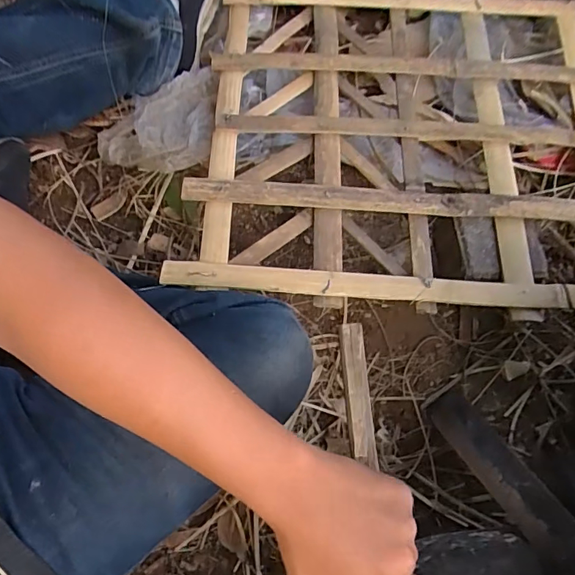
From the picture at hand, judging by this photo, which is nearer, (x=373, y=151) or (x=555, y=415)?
(x=555, y=415)

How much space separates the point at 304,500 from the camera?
0.277 meters

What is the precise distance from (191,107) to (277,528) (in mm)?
628

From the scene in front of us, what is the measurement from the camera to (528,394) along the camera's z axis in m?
0.592

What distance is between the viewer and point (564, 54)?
89.1 centimetres

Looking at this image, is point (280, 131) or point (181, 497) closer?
point (181, 497)

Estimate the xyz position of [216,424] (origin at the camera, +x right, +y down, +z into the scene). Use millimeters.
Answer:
(-42, 81, 264)

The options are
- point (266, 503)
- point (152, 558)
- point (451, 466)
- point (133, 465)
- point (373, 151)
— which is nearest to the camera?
point (266, 503)

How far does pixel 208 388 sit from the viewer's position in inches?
10.52

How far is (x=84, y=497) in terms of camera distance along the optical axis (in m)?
0.352

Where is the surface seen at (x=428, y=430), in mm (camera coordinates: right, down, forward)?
(160, 167, 551)

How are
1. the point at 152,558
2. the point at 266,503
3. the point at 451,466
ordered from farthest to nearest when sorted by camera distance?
the point at 451,466
the point at 152,558
the point at 266,503

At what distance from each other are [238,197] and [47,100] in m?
0.283

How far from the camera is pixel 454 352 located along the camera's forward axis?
599 mm

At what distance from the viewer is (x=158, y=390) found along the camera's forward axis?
0.253 m

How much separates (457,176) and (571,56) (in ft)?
1.141

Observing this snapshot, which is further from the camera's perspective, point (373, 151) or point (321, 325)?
point (373, 151)

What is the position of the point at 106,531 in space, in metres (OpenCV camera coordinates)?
(-0.150, 0.202, 0.352)

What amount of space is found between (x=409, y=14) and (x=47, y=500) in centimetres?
93.2

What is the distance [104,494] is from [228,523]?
176 mm

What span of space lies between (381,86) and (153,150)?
368mm

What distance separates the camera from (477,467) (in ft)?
1.457

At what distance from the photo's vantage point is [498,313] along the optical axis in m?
0.626
